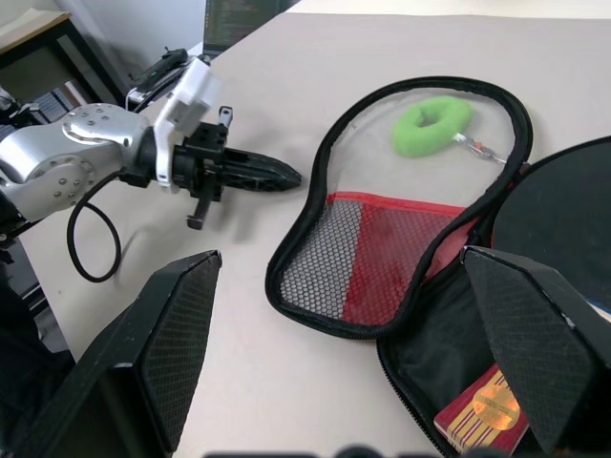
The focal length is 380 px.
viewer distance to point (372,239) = 30 centimeters
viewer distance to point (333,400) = 23 centimeters
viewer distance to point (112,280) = 37 centimeters
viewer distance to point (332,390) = 24 centimeters
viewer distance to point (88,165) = 32 centimeters
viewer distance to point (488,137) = 33 centimeters
